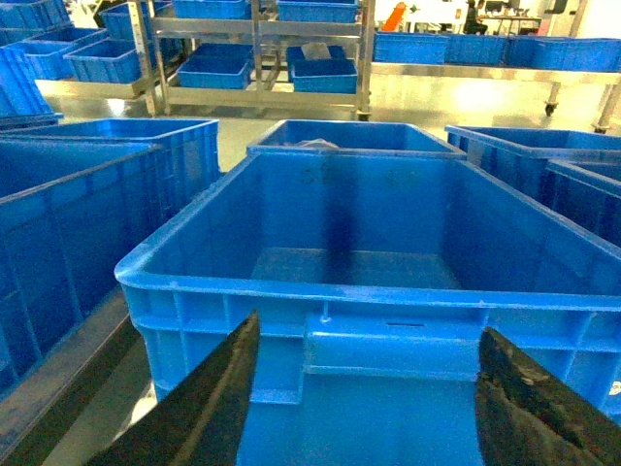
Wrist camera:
the depth at the spot at pixel <383, 418>?
[A] 0.23 metres
[B] 0.82 metres
[C] 0.43 metres
A
the depth at the spot at pixel <168, 255>?
[A] 0.16 metres
[B] 0.26 metres
B
the depth at the spot at pixel <280, 227>?
[A] 1.22 metres
[B] 2.36 metres
[C] 0.63 metres
C
the depth at the spot at pixel <410, 177>?
[A] 0.28 metres
[B] 0.59 metres
B
the depth at the spot at pixel <426, 328>?
[A] 0.09 metres
[B] 0.04 metres
[C] 0.20 metres
[D] 0.02 metres
C
the depth at the spot at pixel <549, 164>?
[A] 1.20 metres
[B] 0.60 metres
B
Guess how far the spot at pixel <387, 146> is from the lens.
[A] 1.86 metres
[B] 1.04 metres
B
What's the straight distance from the spot at pixel <549, 164> over to the spot at pixel <410, 177>?
[A] 0.22 metres
[B] 0.11 metres
A
